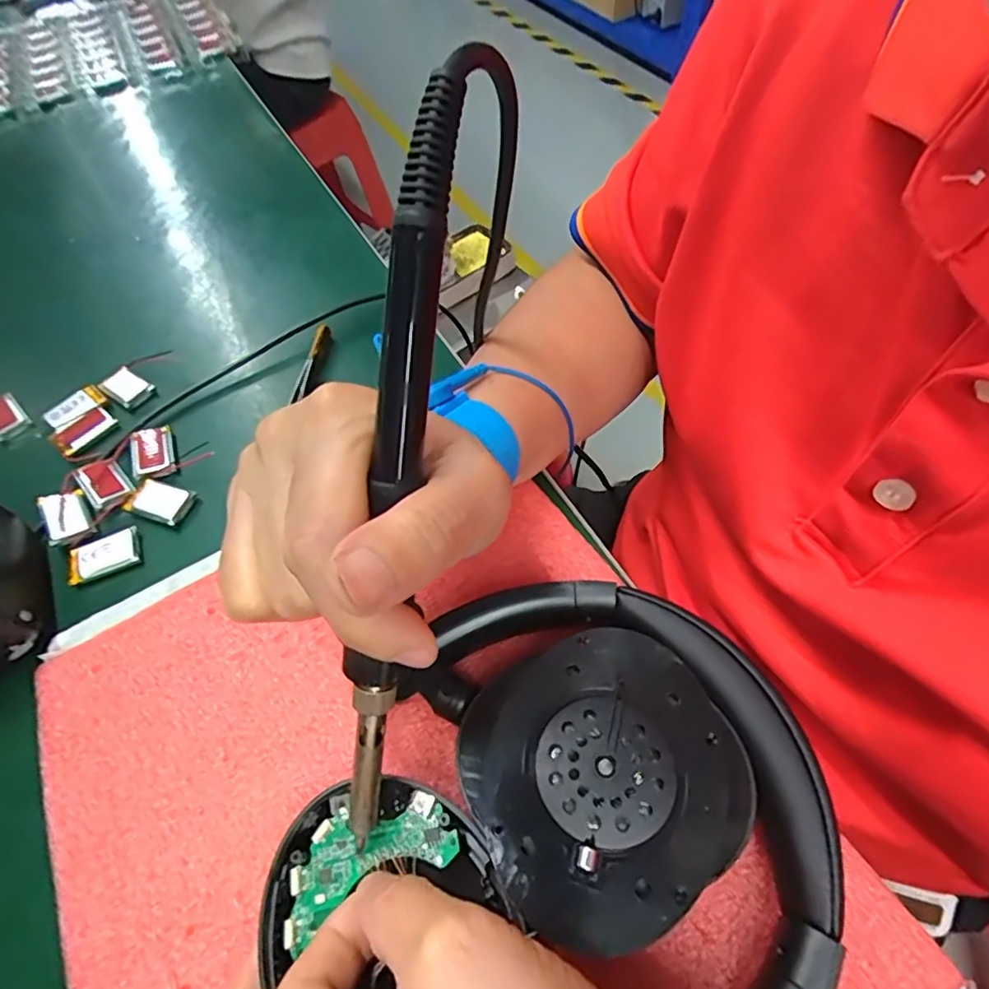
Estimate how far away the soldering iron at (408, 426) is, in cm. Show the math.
Edges: (505, 60), (352, 822)
Physical size parallel to the image plane ≈ 20.4 cm
Apparent size = √((505 - 352)² + (822 - 60)²) = 777 px
Focal length ≈ 590 px
Distance from the camera = focal length × physical size / apparent size = 590 × 20.4 / 777 = 15.5 cm
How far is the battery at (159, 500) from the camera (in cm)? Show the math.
Edges: (132, 494), (189, 512)
Physical size parallel to the image plane ≈ 3.0 cm
Apparent size = √((189 - 132)² + (512 - 494)²) = 60 px
Distance from the camera = focal length × physical size / apparent size = 590 × 3.0 / 60 = 29.5 cm
